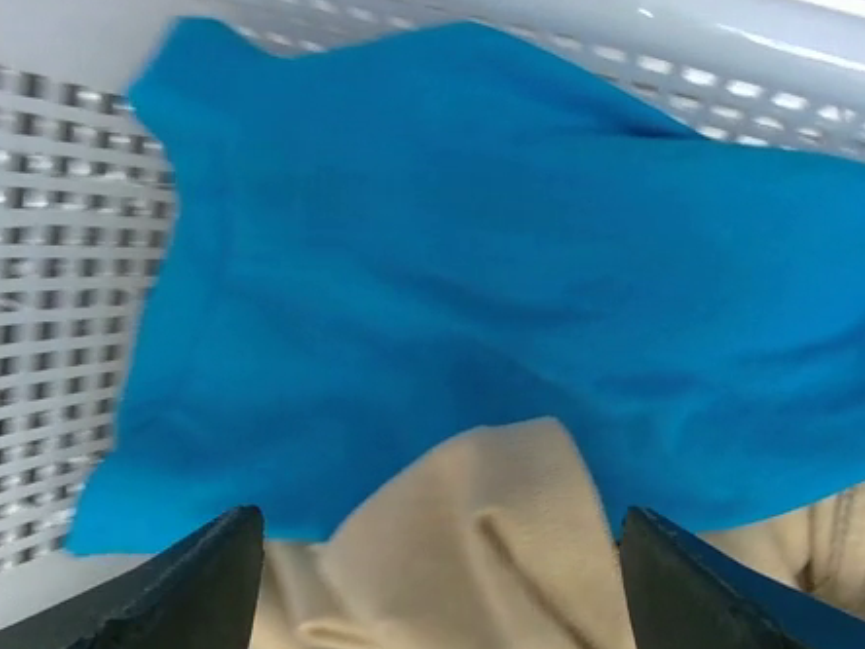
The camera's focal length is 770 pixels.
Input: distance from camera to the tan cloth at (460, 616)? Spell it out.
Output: Eighteen centimetres.
